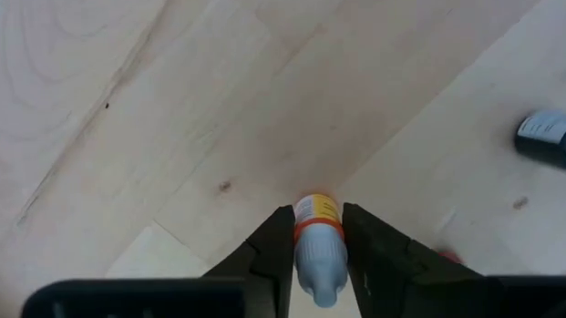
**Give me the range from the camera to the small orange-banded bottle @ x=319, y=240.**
0.088 m

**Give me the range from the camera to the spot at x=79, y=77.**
0.123 m

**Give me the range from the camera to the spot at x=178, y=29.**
0.113 m

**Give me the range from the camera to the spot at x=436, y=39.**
0.106 m

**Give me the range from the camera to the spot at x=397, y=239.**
0.075 m

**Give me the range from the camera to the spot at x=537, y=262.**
0.128 m

